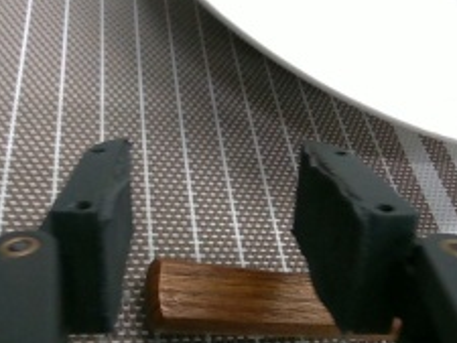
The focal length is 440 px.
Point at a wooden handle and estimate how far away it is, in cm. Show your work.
Position in the image: (218, 299)
Endpoints: (243, 334), (246, 271)
Apparent size = sqrt((246 - 243)^2 + (334 - 271)^2) = 63 px
True size: about 1.5 cm
Distance = focal length * true size / apparent size = 440 * 1.5 / 63 = 10.5 cm
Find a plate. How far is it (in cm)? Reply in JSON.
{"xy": [433, 27], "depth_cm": 21.1}
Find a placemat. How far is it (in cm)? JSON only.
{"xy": [110, 63], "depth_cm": 14.9}
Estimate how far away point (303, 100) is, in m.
0.17
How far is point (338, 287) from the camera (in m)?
0.08
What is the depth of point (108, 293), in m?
0.07
